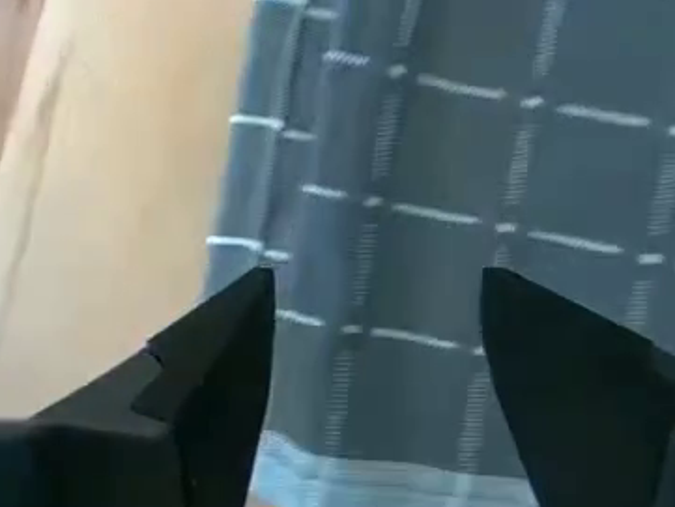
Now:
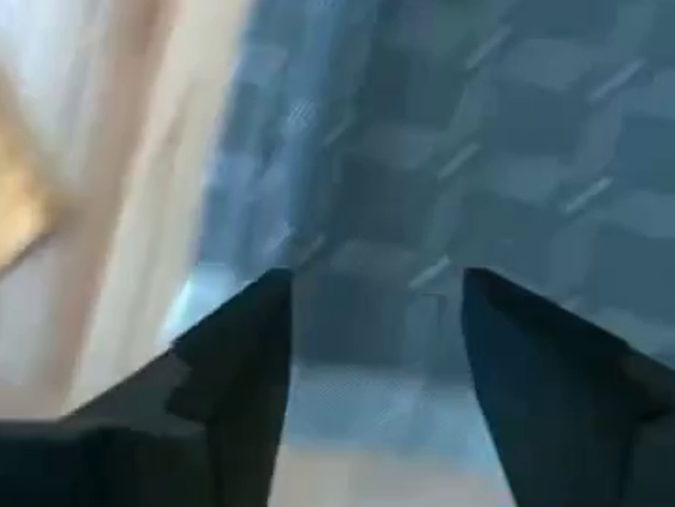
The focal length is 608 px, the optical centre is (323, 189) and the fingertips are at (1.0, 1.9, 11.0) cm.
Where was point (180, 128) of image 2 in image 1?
[60, 86]
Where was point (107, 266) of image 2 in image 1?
out of view
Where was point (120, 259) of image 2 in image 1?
out of view
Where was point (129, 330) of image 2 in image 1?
[7, 300]
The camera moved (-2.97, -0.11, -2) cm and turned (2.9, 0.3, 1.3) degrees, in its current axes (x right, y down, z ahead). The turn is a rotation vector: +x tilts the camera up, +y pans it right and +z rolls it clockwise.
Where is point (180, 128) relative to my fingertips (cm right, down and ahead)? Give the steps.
Match in image 1: (60, 86)
Lens distortion: small
Corrected for the turn = (60, 86) rotated by (-2.9, -0.3, -1.3) degrees = (56, 123)
Disparity in x = 56 − 180 = -124 px
Pixels from centre = 56 − 323 = -267 px
Depth = (focal length × move right − pixels from centre × move ahead) ÷ disparity = (608 × (-2.97) − (-267) × (-2)) ÷ (-124) = (-1805.76 − 534) ÷ (-124) = -2339.76 ÷ (-124) = 18.9 cm
Right of the camera = (x − centre x) × depth ÷ focal length = (180 − 323) × 18.9 ÷ 608 = -4.4 cm
Down from the camera = (y − centre y) × depth ÷ focal length = (128 − 189) × 18.9 ÷ 608 = -1.9 cm
From the fingertips = (right, down, depth) − fingertips = (-4.4, -1.9, 18.9) − (1.0, 1.9, 11.0) = (-5.4, -3.8, 7.9) cm
Between the fingers? no
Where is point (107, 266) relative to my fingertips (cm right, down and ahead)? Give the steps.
Match in image 1: out of view, so can't triangulate
Estimated depth ≈ 18.9 cm
Right of the camera = (x − centre x) × depth ÷ focal length = (107 − 323) × 18.9 ÷ 608 = -6.7 cm
Down from the camera = (y − centre y) × depth ÷ focal length = (266 − 189) × 18.9 ÷ 608 = 2.4 cm
From the fingertips = (right, down, depth) − fingertips = (-6.7, 2.4, 18.9) − (1.0, 1.9, 11.0) = (-7.7, 0.5, 7.9) cm
Between the fingers? no
